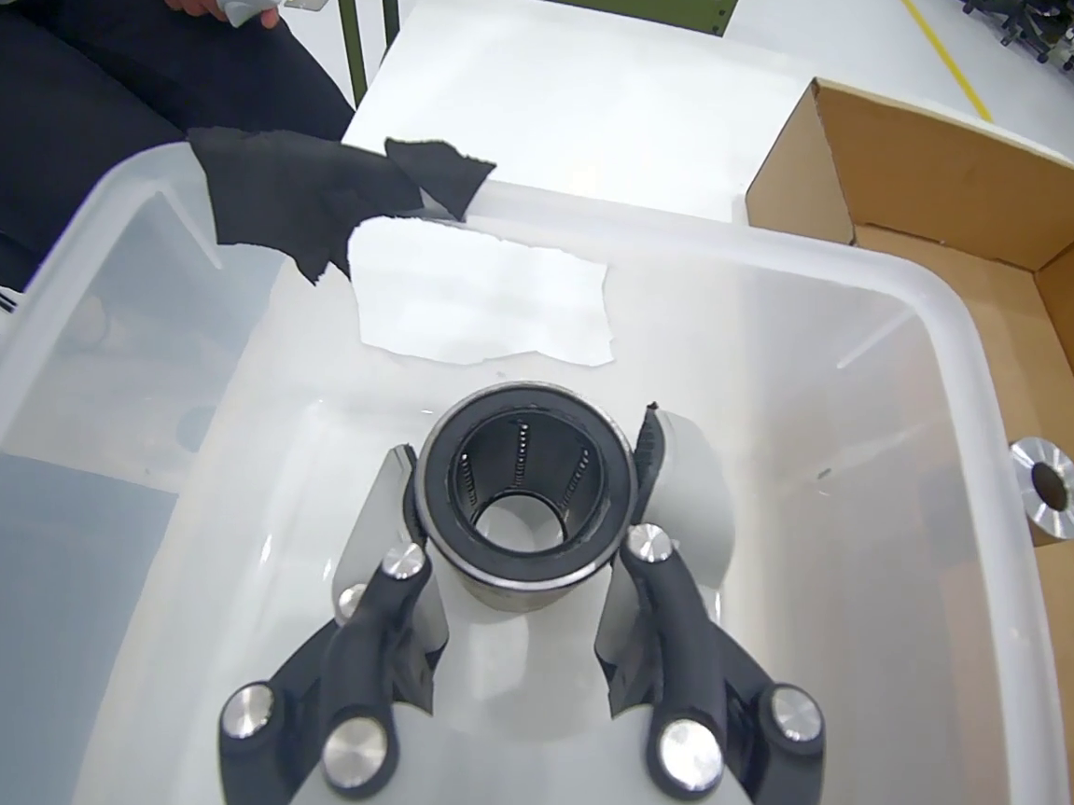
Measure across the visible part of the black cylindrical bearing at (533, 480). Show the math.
True span ~ 5.2 cm
Edge pixels: (450, 563), (601, 413)
Apparent span = sqrt((601 - 450)**2 + (563 - 413)**2) = 213 px
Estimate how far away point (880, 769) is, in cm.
8.9
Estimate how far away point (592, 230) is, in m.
0.100
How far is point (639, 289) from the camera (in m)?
0.113
